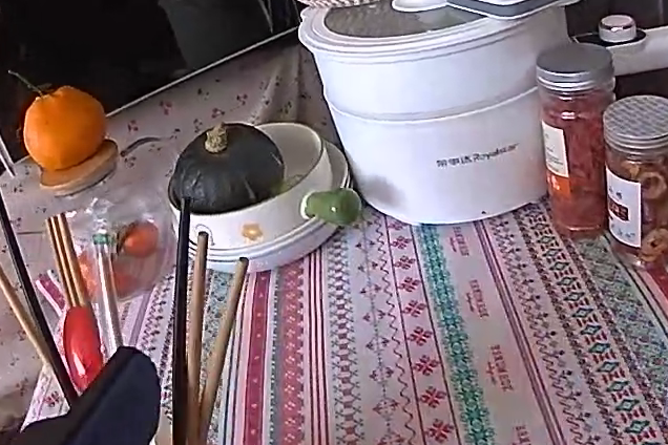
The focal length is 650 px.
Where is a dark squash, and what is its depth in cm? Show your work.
Position in the image: (227, 169)
Opposite edges: (173, 168), (284, 168)
Size in pixels = 284 − 173 = 111 px
Actual size ≈ 9.9 cm
Depth = focal length × actual size / size in pixels = 650 × 9.9 / 111 = 58.0 cm
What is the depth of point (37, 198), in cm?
64.8
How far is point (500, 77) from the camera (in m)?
0.47
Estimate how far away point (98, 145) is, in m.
0.54
